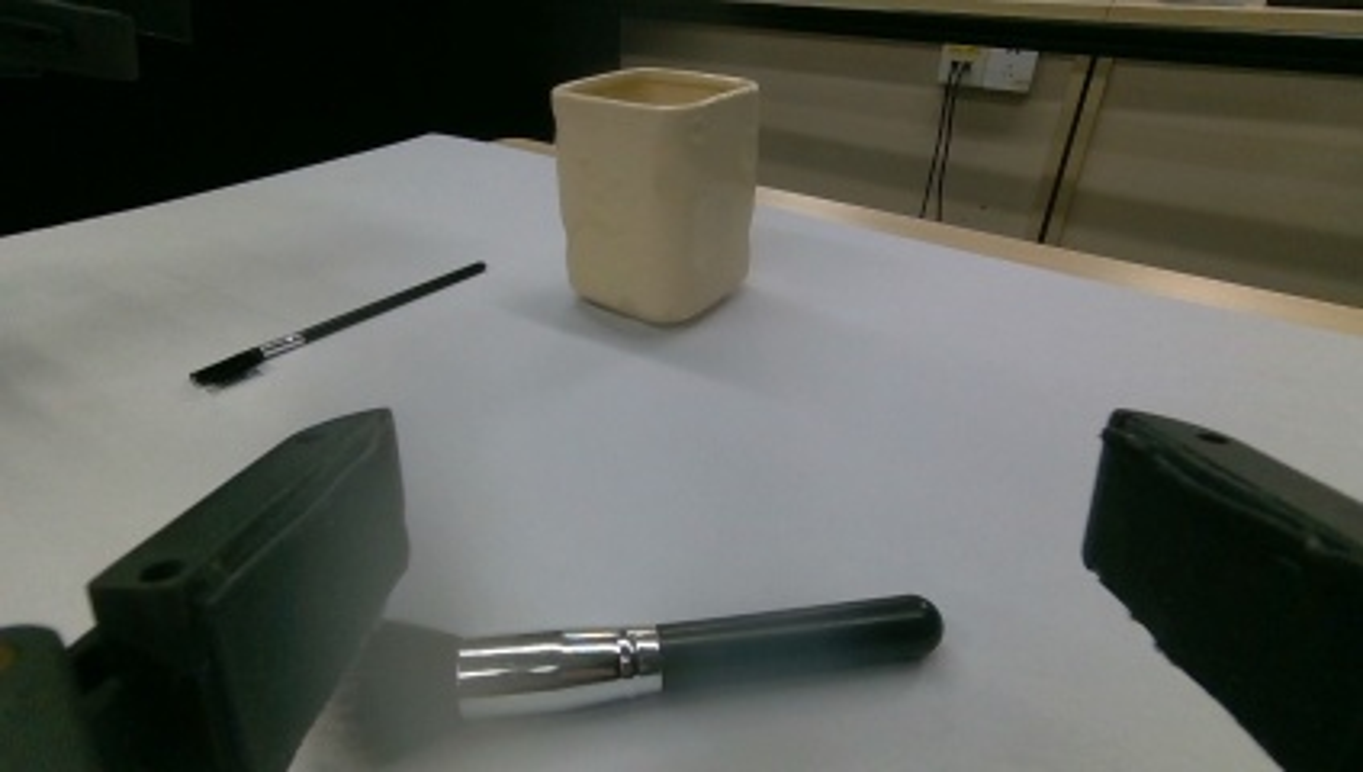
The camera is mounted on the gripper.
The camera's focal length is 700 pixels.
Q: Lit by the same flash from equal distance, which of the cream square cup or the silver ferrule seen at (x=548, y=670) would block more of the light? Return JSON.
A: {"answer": "the cream square cup"}
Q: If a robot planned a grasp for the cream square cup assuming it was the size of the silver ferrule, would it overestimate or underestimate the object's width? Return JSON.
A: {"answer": "underestimate"}
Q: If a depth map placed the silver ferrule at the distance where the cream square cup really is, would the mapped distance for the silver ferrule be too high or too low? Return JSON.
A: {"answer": "too high"}
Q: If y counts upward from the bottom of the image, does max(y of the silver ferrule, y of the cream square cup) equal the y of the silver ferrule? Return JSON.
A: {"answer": "no"}
